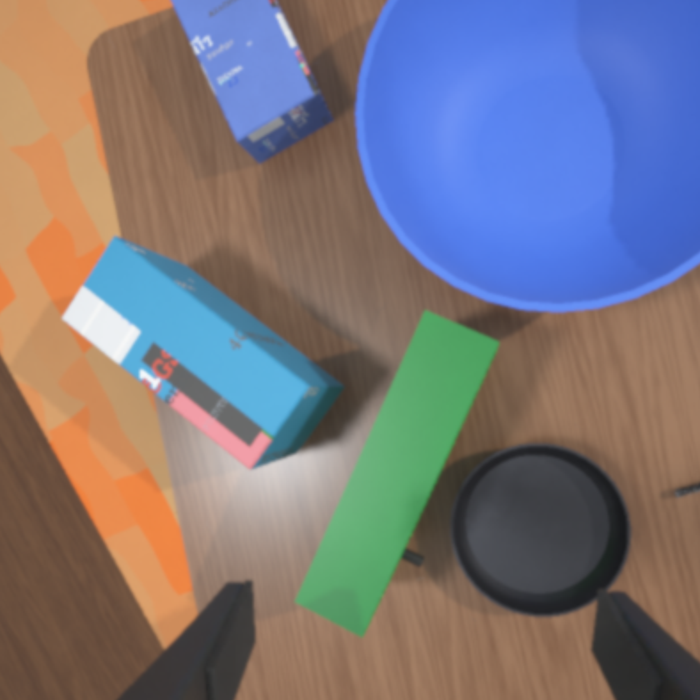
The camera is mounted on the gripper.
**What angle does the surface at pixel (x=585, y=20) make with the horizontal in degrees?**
40°

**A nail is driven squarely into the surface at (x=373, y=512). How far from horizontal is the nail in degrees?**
90°

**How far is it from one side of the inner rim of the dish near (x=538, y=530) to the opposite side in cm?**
7.4 cm

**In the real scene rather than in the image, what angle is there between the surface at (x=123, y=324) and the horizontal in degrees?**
0°

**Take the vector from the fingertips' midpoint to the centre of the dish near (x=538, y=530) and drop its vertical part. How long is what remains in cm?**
3.9 cm

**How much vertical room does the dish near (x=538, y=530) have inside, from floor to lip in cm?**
1.2 cm

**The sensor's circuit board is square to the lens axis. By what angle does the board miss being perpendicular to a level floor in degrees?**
77°

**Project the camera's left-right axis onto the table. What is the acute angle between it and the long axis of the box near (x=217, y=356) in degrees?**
37°

